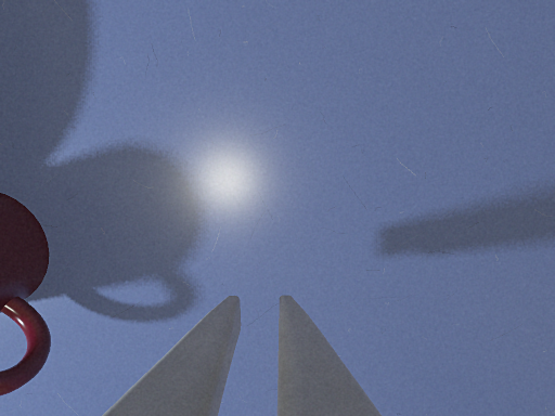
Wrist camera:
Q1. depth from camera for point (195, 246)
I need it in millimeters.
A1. 189

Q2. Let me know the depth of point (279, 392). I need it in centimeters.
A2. 8.1

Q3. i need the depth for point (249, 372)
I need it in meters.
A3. 0.201

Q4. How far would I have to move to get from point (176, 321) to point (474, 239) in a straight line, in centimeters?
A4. 18.2

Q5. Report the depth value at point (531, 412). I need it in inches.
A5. 8.2

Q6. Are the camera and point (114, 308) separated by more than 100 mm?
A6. Yes.

